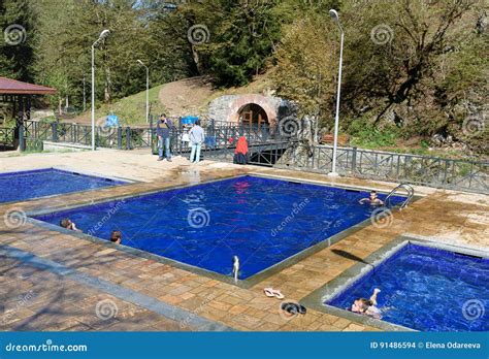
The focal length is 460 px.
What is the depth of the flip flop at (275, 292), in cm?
700.4
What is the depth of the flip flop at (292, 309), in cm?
646.5
